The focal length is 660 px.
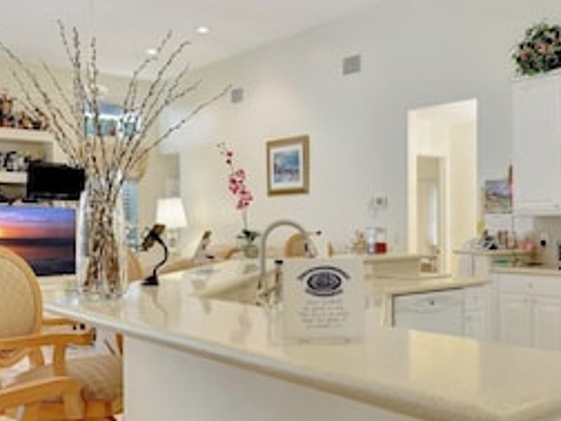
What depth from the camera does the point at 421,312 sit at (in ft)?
12.4

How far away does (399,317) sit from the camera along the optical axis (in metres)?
3.66

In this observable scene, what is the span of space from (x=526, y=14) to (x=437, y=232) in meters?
3.74

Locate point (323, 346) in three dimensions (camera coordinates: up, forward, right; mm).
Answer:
(-229, 1097, 77)

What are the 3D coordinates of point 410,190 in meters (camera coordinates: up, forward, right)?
(0.20, 6.51, 1.33)

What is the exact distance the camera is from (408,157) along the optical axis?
6.48 metres

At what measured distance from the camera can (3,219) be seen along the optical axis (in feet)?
28.8

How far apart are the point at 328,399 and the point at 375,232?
5.46 metres

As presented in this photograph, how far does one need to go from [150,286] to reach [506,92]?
13.4 feet

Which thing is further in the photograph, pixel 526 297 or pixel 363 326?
pixel 526 297

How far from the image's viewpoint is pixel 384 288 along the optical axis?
3808 millimetres

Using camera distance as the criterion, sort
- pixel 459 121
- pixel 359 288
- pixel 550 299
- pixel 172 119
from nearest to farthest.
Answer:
1. pixel 359 288
2. pixel 550 299
3. pixel 459 121
4. pixel 172 119

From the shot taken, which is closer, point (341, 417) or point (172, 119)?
point (341, 417)

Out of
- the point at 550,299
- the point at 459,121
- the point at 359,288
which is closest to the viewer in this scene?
the point at 359,288

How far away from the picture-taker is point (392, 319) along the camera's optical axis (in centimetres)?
360

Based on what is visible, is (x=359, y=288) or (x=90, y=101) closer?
(x=359, y=288)

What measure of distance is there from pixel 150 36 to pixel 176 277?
5.69m

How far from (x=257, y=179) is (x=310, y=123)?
123 centimetres

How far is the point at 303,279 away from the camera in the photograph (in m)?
1.16

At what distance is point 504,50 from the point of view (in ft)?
18.3

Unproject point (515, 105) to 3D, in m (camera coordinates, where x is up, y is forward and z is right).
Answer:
(0.83, 5.05, 1.87)

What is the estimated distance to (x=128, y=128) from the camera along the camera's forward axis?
99.7 inches

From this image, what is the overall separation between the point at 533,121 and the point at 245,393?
4090 millimetres
